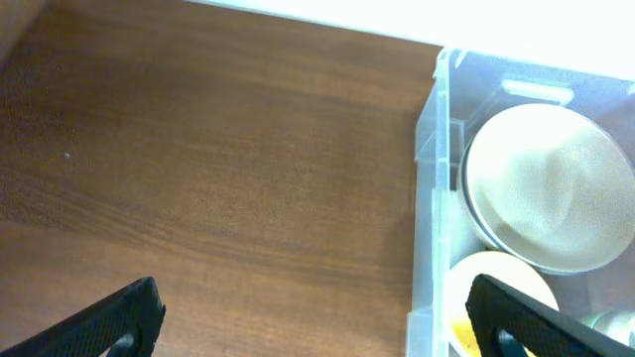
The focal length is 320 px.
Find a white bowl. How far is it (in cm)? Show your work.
Position in the image: (548, 179)
Opposite edges: (547, 104), (547, 272)
Size in pixels = 272 - 104 = 168 px
True size ≈ 20.6 cm
Distance = focal length × true size / size in pixels = 320 × 20.6 / 168 = 39.2 cm
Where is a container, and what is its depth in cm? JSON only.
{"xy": [486, 83], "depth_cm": 40.8}
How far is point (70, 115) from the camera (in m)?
0.467
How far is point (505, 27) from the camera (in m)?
0.507
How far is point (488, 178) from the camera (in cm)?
42.7
